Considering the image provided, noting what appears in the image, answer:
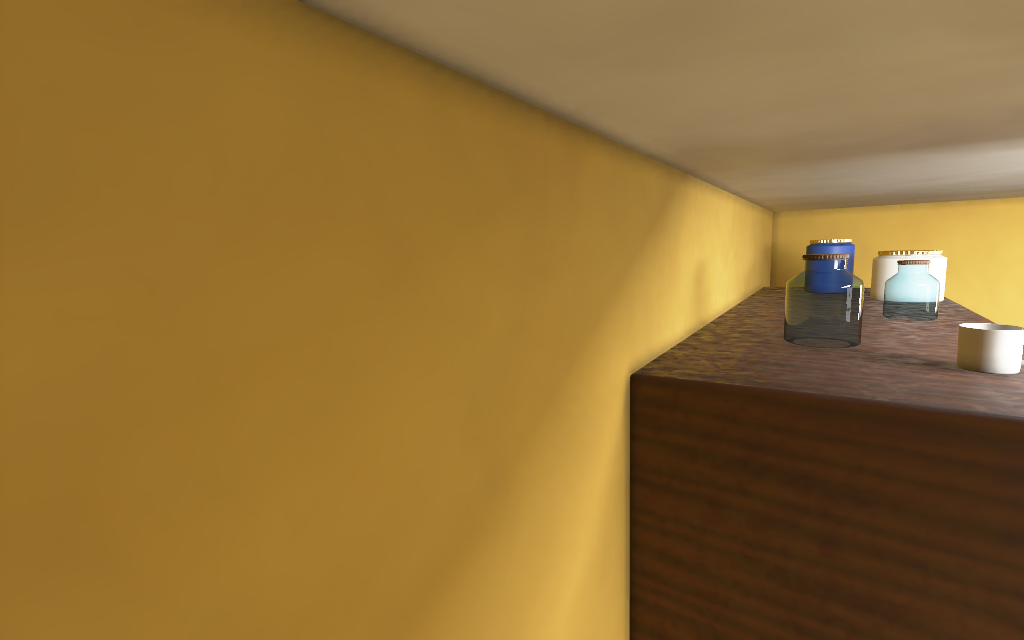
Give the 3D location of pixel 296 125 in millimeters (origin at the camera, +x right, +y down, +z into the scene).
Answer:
(-173, -156, 403)

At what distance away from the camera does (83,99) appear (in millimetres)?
289

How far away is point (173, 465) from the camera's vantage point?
33.9cm

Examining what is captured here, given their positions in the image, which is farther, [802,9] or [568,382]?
[568,382]

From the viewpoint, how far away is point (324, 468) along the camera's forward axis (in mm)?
442

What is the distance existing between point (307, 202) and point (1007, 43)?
0.736 m

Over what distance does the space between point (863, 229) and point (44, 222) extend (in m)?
3.877

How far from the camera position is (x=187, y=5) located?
33.3 cm

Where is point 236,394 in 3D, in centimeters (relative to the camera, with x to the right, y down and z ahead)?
(-20.4, 5.5, 37.3)

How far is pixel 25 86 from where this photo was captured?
0.269 m

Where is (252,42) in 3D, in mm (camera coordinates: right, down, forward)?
(-191, -204, 370)

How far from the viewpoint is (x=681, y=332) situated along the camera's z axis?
58.42 inches

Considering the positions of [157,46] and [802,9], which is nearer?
[157,46]

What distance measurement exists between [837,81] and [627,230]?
46.1 centimetres

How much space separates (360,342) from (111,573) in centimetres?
23.4

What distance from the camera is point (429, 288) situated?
546mm

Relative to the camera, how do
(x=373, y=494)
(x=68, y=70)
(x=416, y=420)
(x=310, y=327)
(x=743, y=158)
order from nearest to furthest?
(x=68, y=70), (x=310, y=327), (x=373, y=494), (x=416, y=420), (x=743, y=158)

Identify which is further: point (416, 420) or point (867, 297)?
point (867, 297)

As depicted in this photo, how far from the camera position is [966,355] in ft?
3.418

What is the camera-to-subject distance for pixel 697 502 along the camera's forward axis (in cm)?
106.0

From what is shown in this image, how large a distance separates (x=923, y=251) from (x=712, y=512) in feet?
6.026

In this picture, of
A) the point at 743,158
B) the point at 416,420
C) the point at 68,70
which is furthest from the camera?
the point at 743,158

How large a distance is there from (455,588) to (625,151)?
0.843 m
